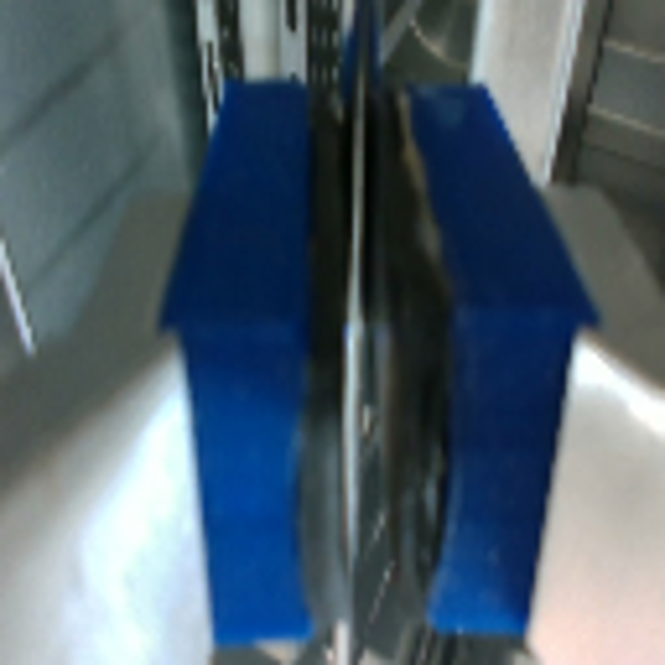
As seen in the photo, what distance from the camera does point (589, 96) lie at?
0.278 m

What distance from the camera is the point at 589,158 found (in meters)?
0.281

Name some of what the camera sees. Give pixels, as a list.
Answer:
- thin metal bar (350, 314)

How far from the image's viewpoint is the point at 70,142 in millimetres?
162

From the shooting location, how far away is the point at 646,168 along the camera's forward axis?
0.880ft

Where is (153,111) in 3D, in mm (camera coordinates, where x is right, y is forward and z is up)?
(-51, 184, 47)

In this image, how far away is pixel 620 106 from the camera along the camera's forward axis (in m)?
0.274

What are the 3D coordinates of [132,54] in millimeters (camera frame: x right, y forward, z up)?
(-55, 176, 56)

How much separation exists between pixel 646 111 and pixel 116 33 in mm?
212

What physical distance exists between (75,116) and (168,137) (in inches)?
1.25

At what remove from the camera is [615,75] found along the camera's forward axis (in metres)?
0.272

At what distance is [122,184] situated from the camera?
17.8 centimetres

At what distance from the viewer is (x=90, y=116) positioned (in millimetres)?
167

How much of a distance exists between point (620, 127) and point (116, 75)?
0.679 ft

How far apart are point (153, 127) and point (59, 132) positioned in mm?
31
